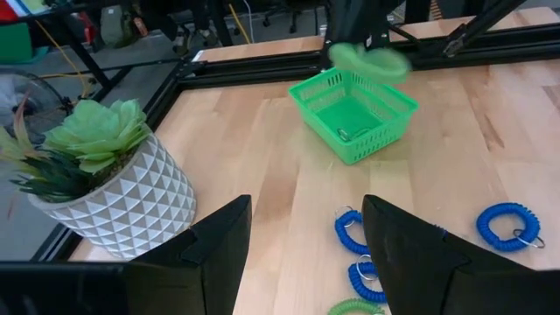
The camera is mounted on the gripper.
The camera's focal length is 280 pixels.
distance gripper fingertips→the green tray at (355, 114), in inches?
approx. 14.1 inches
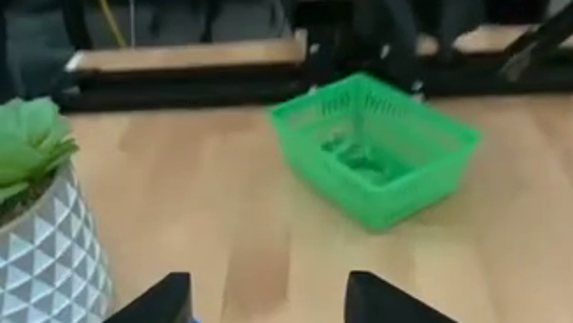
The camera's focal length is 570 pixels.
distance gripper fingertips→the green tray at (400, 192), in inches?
approx. 13.4 inches
